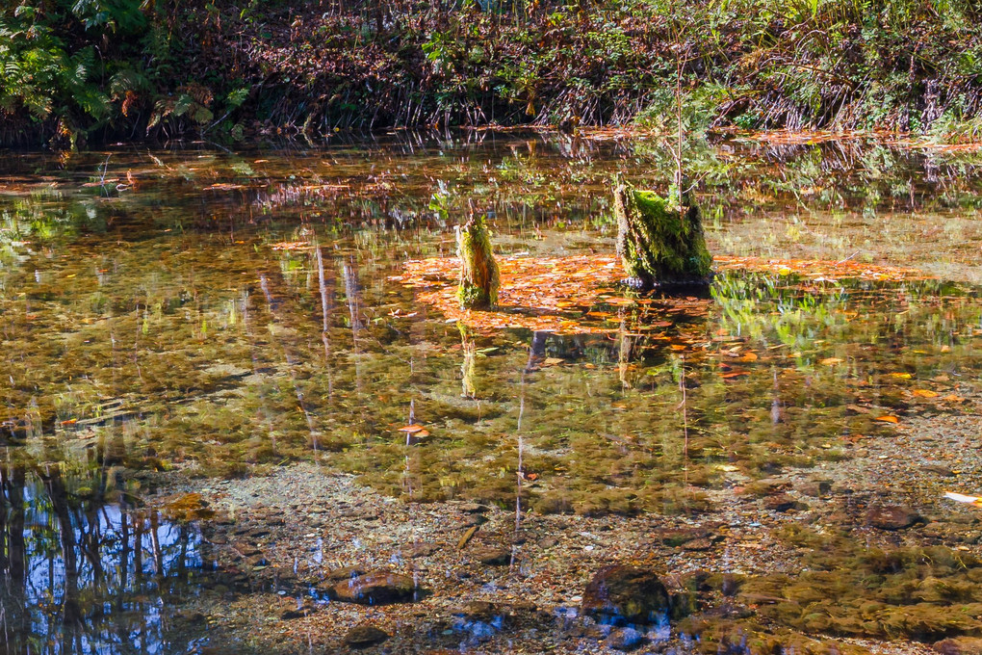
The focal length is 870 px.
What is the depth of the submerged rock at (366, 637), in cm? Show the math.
Edges: (344, 637), (388, 637)
Actual span ~ 12.4 cm
Apparent span = 388 - 344 = 44 px
Distance from the camera = focal length * actual span / apparent span = 870 * 12.4 / 44 = 245.2 cm
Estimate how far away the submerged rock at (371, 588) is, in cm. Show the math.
Edges: (328, 589), (415, 589)
Actual span ~ 27.0 cm
Apparent span = 415 - 328 = 87 px
Distance from the camera = focal length * actual span / apparent span = 870 * 27.0 / 87 = 270.0 cm
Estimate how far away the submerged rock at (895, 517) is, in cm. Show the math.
Edges: (866, 518), (923, 518)
Actual span ~ 19.4 cm
Apparent span = 923 - 866 = 57 px
Distance from the camera = focal length * actual span / apparent span = 870 * 19.4 / 57 = 296.1 cm
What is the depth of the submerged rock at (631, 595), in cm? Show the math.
Edges: (583, 594), (668, 598)
Actual span ~ 25.4 cm
Apparent span = sqrt((668 - 583)**2 + (598 - 594)**2) = 85 px
Distance from the camera = focal length * actual span / apparent span = 870 * 25.4 / 85 = 260.0 cm
